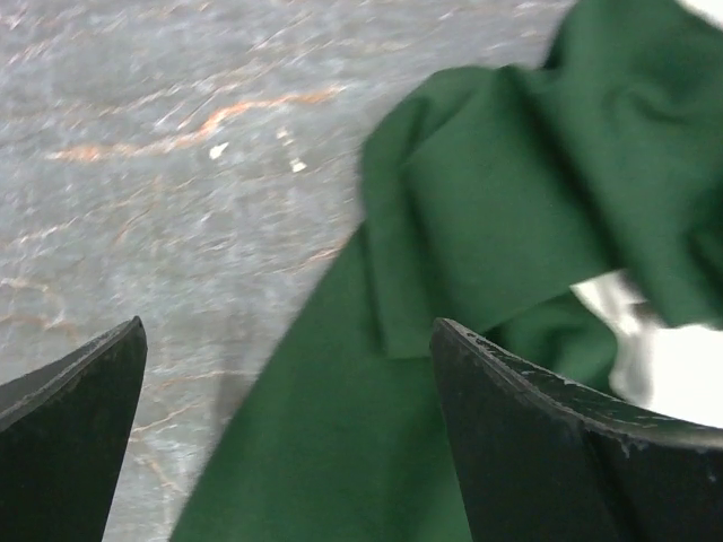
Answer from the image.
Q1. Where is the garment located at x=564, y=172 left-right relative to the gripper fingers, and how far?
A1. Probably 121 millimeters right.

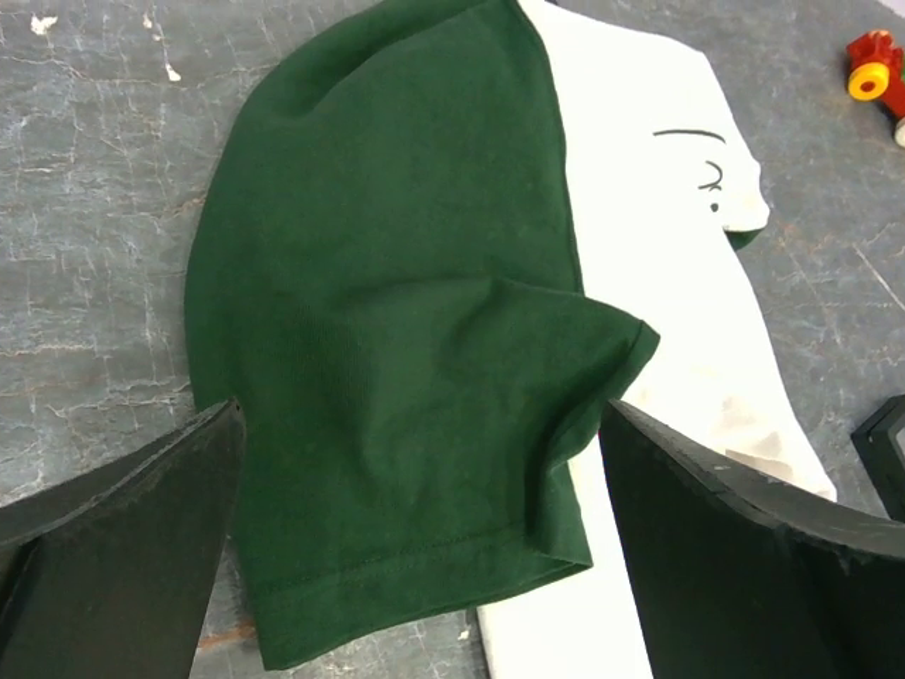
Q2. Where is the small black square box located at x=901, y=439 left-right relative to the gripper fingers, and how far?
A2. Probably 319 millimeters right.

